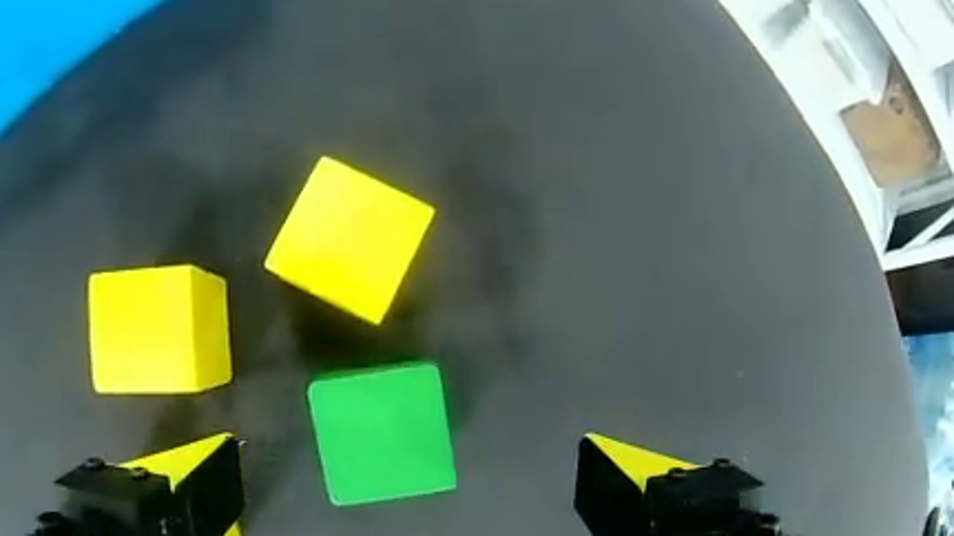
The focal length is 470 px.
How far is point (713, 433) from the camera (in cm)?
13.2
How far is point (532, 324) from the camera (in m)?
0.131
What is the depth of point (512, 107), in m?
0.139
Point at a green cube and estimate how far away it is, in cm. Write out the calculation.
Pixel: (381, 435)
Edge pixels: (317, 444), (448, 424)
Apparent size = √((448 − 317)² + (444 − 424)²) = 133 px
Physical size ≈ 2.9 cm
Depth = focal length × physical size ÷ apparent size = 470 × 2.9 ÷ 133 = 10.2 cm
